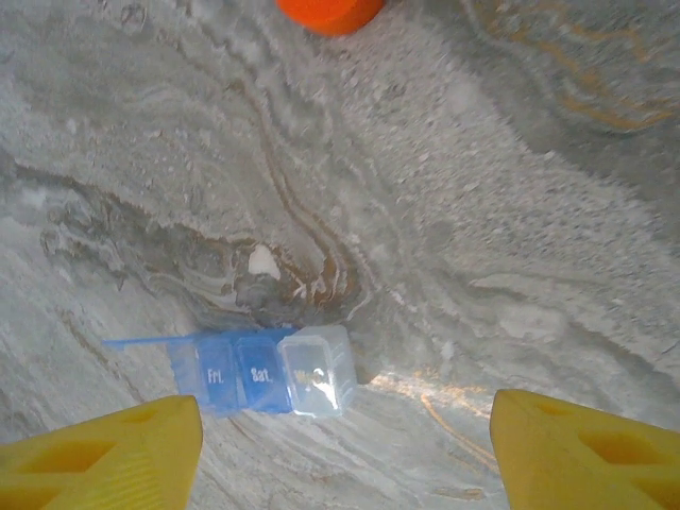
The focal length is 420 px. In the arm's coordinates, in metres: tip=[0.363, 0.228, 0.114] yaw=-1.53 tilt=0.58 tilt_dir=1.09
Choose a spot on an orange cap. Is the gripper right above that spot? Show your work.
Orange cap: at (322, 16)
Where the gripper would land: (457, 304)
Gap right in the image ≈ -0.049 m
Gap up in the image ≈ 0.117 m
Image right, in the arm's axes = (cos(yaw), sin(yaw)) = (cos(-1.53), sin(-1.53)) = (0.041, -0.999)
Image up, in the arm's axes = (-sin(yaw), cos(yaw)) = (0.999, 0.041)
Move = gap right × image right + gap up × image up = -0.049 × (0.041, -0.999) + 0.117 × (0.999, 0.041) = (0.115, 0.054) m
Goal = tip + move = (0.363, 0.228) + (0.115, 0.054) = (0.478, 0.282) m
Length of the move = √(0.115² + 0.054²) = 0.127 m
Lined up (within 0.02 m)? 0.127 ≥ 0.02, so no
